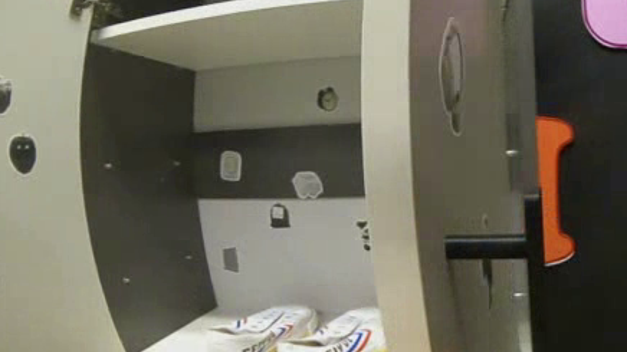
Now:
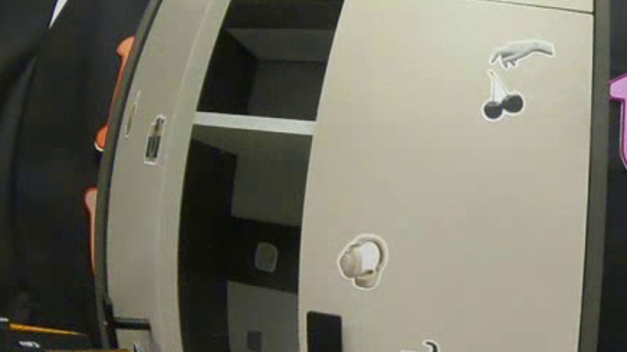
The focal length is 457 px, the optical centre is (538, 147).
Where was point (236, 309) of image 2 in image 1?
[210, 227]
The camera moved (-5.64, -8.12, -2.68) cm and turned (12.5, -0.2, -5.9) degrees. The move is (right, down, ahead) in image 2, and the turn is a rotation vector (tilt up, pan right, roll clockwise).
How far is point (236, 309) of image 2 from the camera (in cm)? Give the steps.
Same point in image 1: (210, 227)
Lens distortion: too large to triangulate
Depth ≈ 58.7 cm
